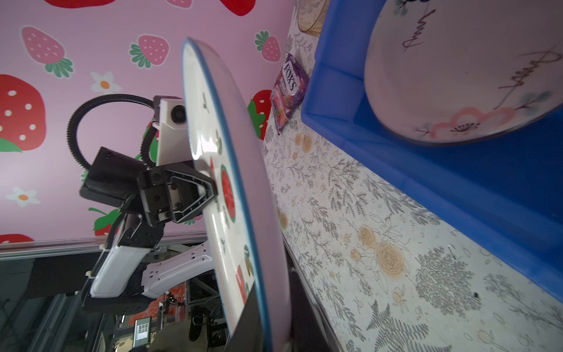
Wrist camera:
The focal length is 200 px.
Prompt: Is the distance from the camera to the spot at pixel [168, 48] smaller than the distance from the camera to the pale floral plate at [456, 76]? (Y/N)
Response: N.

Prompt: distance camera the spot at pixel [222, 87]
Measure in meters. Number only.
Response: 0.075

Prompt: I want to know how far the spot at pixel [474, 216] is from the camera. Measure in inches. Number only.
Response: 4.8

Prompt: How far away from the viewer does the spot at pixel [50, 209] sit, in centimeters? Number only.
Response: 56.7

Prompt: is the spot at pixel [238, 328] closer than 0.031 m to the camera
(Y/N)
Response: N.

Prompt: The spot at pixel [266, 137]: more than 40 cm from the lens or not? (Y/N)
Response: Y.

